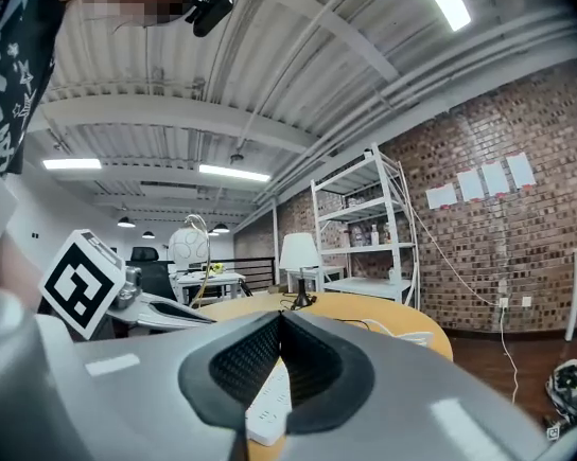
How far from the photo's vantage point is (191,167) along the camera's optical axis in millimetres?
2861

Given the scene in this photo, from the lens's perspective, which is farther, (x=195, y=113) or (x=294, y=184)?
(x=294, y=184)

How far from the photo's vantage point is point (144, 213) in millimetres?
4186

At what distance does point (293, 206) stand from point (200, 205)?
2787mm

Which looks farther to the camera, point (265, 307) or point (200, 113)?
point (200, 113)

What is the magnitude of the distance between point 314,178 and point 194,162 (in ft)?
7.455

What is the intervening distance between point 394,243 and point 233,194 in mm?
3867

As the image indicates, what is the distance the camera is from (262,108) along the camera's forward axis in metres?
1.728

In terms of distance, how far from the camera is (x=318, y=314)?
1.933 feet

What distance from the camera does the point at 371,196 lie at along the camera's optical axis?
1856 mm

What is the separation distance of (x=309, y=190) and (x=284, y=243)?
2.382 meters

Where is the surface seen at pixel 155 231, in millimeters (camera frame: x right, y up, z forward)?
(-4656, -16, 4625)

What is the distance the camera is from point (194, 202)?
416.9 centimetres

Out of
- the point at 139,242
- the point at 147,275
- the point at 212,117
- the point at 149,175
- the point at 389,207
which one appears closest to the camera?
the point at 389,207

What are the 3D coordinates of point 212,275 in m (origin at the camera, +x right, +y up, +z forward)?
(-0.951, -0.557, 1.845)

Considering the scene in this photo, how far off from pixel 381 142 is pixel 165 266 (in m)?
2.962

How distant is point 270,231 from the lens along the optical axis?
4.222 meters

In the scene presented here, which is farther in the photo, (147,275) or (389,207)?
(147,275)

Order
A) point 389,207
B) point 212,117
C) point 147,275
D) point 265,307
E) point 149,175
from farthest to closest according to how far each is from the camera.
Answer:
point 149,175 → point 212,117 → point 147,275 → point 389,207 → point 265,307

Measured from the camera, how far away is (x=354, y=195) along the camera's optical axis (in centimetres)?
207.5

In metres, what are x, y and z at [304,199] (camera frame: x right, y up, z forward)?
(0.317, 0.594, 3.040)

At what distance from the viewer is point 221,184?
3.115 m

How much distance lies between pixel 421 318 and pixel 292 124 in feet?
8.131
